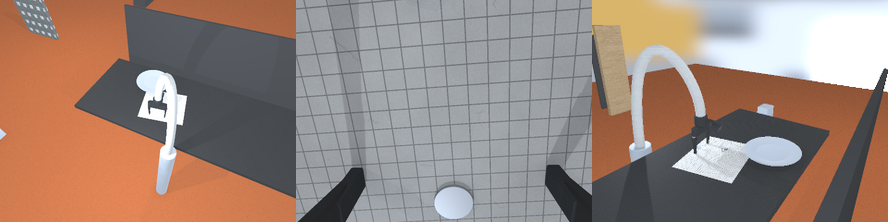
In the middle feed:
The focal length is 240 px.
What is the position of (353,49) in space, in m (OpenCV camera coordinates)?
(-0.040, -0.027, 0.104)

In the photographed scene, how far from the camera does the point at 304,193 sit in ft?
0.421

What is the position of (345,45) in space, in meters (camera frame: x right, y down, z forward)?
(-0.043, -0.029, 0.104)

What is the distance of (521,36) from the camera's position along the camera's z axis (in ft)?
0.331

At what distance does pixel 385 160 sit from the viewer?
0.121 m

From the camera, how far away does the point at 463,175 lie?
123 mm

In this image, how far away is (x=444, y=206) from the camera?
0.127 m

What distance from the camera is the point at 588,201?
0.290ft

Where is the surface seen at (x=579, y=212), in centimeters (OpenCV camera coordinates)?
(5.2, 3.9, 9.0)

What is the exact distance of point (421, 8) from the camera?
0.322 feet

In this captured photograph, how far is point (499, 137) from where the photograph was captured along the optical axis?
11.6 centimetres

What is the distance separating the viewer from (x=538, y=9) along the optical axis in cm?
9.8
